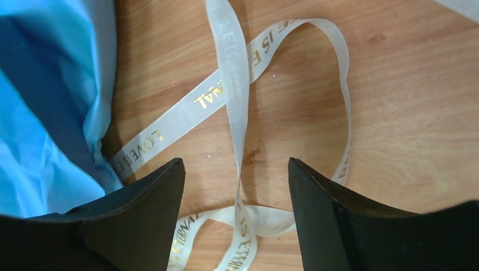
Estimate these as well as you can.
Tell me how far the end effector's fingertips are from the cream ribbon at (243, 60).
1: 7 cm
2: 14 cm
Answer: 1
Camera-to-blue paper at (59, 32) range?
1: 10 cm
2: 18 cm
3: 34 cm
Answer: 2
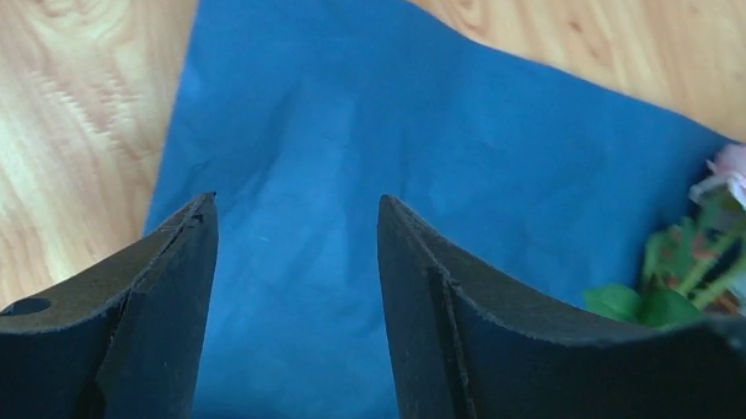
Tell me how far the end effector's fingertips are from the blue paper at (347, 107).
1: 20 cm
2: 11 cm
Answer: 2
